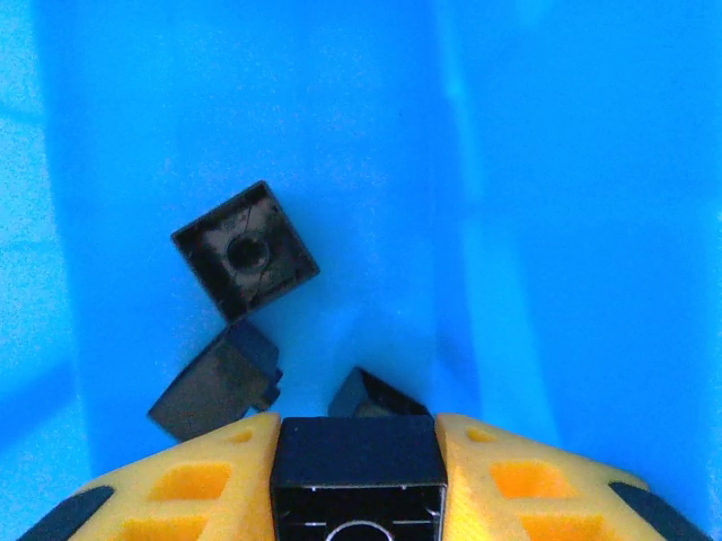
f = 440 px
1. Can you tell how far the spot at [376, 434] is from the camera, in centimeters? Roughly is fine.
9cm.
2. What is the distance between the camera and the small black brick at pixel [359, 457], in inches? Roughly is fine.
3in.
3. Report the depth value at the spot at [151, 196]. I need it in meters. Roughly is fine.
0.15m.
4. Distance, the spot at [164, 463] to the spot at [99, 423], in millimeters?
103mm.
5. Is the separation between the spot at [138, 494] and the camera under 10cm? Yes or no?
Yes.
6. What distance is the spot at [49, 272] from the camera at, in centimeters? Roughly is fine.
14cm.
